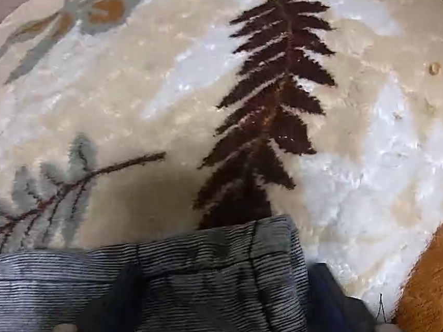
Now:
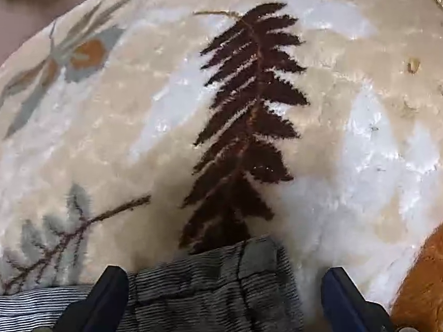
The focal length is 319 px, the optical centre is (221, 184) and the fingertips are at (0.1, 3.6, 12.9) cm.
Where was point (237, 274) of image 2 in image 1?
[248, 254]
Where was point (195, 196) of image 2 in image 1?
[214, 157]
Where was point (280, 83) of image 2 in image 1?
[309, 61]
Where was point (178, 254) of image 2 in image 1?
[191, 216]
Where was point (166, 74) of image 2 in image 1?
[191, 37]
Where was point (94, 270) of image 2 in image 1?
[94, 227]
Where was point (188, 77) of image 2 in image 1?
[215, 43]
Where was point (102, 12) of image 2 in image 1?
out of view
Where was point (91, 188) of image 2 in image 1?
[99, 140]
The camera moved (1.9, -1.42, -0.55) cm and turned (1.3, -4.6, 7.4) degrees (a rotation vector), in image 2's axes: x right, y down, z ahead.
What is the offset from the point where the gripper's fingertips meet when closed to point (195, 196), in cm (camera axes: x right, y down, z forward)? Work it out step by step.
Same point in image 1: (214, 157)
Lens distortion: small
Without the rotation = (214, 157) rotated by (-1.3, 4.6, -7.4) degrees = (237, 164)
Shift in x = 237 - 195 = 42 px
Pixels from centre = 237 - 221 = 16 px
Depth = (focal length * move right - pixels from centre * move ahead) / shift = (319 * 1.9 - 16 * (-0.55)) / 42 = (606.1 - (-8.8)) / 42 = 614.9 / 42 = 14.6 cm
Right of the camera = (x - centre x) * depth / focal length = (195 - 221) * 14.6 / 319 = -1.2 cm
Down from the camera = (y - centre y) * depth / focal length = (196 - 184) * 14.6 / 319 = 0.5 cm
Offset = (right, down, depth) - fingertips = (-1.2, 0.5, 14.6) - (0.1, 3.6, 12.9) = (-1.3, -3.1, 1.7) cm
If I closed now, would that point be between the fingertips? no
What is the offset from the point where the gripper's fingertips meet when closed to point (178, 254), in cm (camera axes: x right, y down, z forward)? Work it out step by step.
Same point in image 1: (191, 216)
Lens distortion: small
Without the rotation = (191, 216) rotated by (-1.3, 4.6, -7.4) degrees = (221, 225)
Shift in x = 221 - 178 = 43 px
Pixels from centre = 221 - 221 = 0 px
Depth = (focal length * move right - pixels from centre * move ahead) / shift = (319 * 1.9 - 0 * (-0.55)) / 43 = (606.1 - 0) / 43 = 606.1 / 43 = 14.1 cm
Right of the camera = (x - centre x) * depth / focal length = (178 - 221) * 14.1 / 319 = -1.9 cm
Down from the camera = (y - centre y) * depth / focal length = (254 - 184) * 14.1 / 319 = 3.1 cm
Offset = (right, down, depth) - fingertips = (-1.9, 3.1, 14.1) - (0.1, 3.6, 12.9) = (-2.0, -0.5, 1.2) cm
If I closed now, would that point be between the fingertips? maybe
